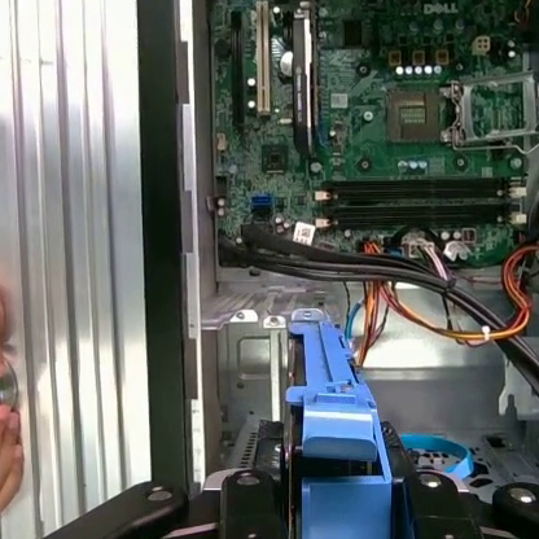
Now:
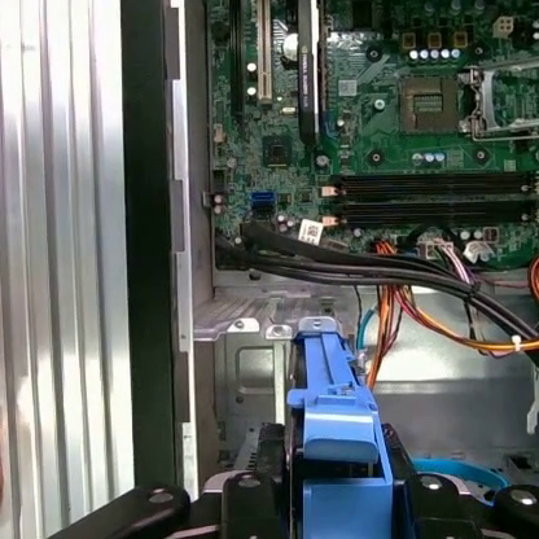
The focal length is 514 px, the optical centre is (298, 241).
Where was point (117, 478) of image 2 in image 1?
[128, 455]
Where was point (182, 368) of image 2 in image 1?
[191, 353]
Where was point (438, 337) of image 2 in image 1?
[419, 328]
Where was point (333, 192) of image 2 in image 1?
[325, 196]
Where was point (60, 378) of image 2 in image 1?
[76, 365]
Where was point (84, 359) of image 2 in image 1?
[98, 348]
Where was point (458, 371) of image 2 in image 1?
[439, 359]
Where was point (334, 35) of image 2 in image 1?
[327, 52]
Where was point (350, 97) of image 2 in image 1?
[341, 109]
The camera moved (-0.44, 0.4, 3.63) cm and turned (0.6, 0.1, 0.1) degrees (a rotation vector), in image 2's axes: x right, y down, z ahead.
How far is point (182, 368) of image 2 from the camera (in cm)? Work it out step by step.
In image 1: (191, 353)
Lens distortion: small
Corrected for the turn = (191, 353) rotated by (-0.6, -0.1, -0.1) degrees = (190, 359)
Disparity in y = 359 - 368 = -9 px, too small to triangulate
Estimated depth ≈ 22.6 cm
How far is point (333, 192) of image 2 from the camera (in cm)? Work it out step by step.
In image 1: (325, 196)
Lens distortion: small
Corrected for the turn = (325, 196) rotated by (-0.6, -0.1, -0.1) degrees = (324, 201)
Disparity in x = 324 - 333 = -9 px, too small to triangulate
Estimated depth ≈ 36.2 cm
